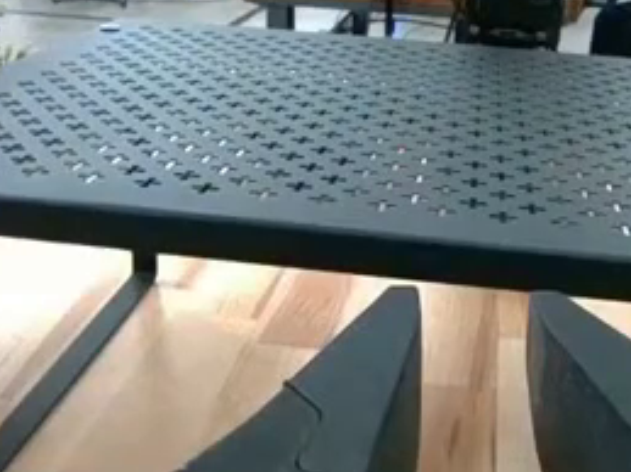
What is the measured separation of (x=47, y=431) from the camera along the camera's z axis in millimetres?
344

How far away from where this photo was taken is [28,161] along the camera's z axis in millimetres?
244

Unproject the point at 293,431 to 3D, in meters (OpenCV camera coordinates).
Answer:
(-0.002, 0.016, 0.067)

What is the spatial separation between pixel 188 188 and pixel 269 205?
25 mm

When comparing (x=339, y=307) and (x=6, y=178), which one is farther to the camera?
(x=339, y=307)

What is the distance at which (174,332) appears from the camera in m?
0.409

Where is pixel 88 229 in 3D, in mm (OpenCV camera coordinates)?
(-60, -2, 220)

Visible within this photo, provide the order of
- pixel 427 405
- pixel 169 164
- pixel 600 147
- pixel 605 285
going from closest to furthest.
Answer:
1. pixel 605 285
2. pixel 169 164
3. pixel 600 147
4. pixel 427 405

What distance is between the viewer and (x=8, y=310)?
0.424m

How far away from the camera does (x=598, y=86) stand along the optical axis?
1.124 feet

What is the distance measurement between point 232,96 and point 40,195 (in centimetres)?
10.7

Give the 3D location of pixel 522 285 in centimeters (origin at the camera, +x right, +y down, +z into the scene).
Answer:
(5.4, 1.3, 20.2)

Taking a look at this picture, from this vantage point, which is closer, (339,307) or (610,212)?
(610,212)

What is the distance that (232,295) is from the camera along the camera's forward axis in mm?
442

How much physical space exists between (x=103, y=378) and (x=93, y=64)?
140mm

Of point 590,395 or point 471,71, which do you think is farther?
point 471,71

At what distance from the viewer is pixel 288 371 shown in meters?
0.380

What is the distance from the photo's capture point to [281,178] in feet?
0.773

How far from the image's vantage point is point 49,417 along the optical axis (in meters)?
0.352

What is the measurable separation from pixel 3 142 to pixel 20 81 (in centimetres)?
7.4

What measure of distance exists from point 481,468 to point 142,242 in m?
0.179

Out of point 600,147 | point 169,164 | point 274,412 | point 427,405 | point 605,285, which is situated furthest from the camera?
point 427,405

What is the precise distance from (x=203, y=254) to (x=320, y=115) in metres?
0.093
